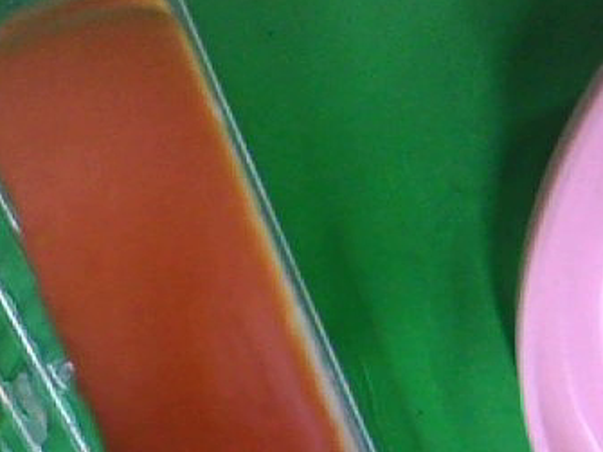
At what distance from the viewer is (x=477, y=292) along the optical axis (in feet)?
0.70

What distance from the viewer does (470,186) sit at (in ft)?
0.68

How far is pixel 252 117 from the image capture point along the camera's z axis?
201 millimetres

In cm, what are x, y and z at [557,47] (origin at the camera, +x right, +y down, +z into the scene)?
(5.6, -3.9, 19.9)

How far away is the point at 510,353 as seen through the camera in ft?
0.72

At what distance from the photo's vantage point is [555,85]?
0.660ft

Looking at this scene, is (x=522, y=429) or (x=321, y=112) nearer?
(x=321, y=112)

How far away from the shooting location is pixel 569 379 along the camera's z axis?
20.1 cm

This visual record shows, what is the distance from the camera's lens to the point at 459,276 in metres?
0.21

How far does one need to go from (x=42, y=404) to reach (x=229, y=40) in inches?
3.95

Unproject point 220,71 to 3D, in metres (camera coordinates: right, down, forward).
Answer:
(-0.018, -0.034, 0.198)

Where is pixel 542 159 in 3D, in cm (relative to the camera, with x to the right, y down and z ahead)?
(5.5, -1.5, 20.6)

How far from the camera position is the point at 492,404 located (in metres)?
0.22

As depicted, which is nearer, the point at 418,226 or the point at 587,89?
the point at 587,89

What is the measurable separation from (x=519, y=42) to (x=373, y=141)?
0.04 metres

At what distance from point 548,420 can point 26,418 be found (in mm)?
126

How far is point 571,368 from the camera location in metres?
0.20

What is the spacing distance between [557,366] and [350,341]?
4.9 centimetres

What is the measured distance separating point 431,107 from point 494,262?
4.0 cm

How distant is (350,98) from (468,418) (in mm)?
86
